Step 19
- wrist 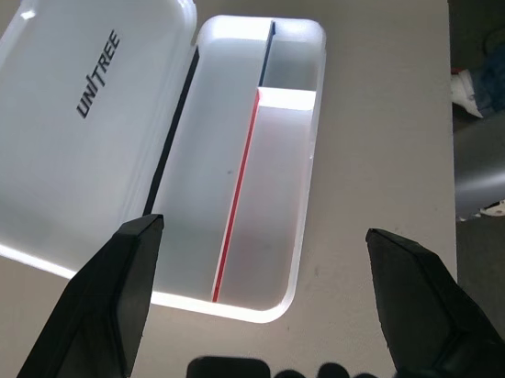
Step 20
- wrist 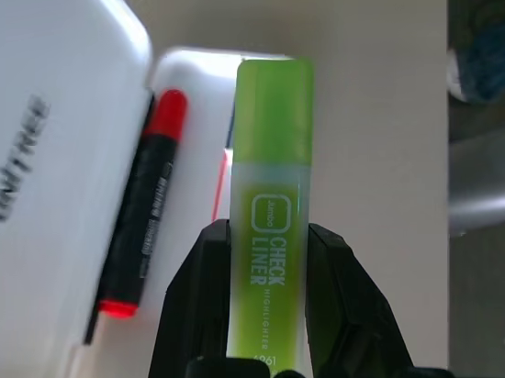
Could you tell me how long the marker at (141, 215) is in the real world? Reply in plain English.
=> 0.12 m.
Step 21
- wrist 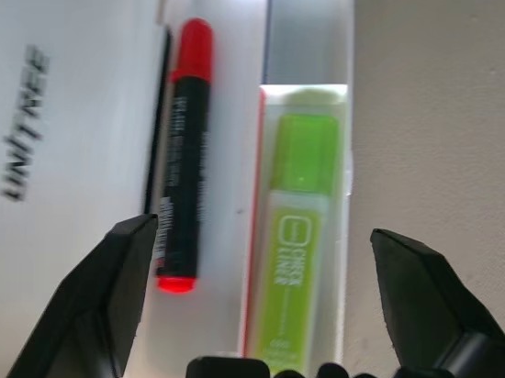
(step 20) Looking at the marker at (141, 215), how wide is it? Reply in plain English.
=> Around 0.02 m, I'd say.
